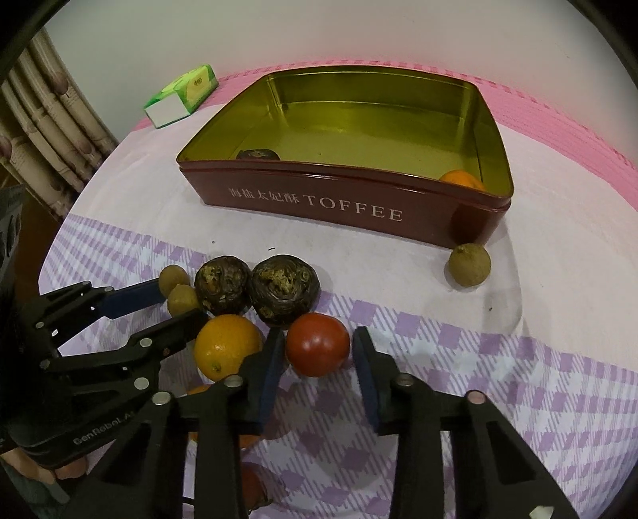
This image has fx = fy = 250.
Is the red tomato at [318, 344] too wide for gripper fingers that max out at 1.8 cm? Yes.
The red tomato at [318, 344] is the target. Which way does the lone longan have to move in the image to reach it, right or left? Left.
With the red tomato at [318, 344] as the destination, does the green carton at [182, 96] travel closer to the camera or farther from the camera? Closer.
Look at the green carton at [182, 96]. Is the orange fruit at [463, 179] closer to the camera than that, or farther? Closer.
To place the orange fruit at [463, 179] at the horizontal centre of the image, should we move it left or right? Left.
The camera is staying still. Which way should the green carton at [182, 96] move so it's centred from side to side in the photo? Right.
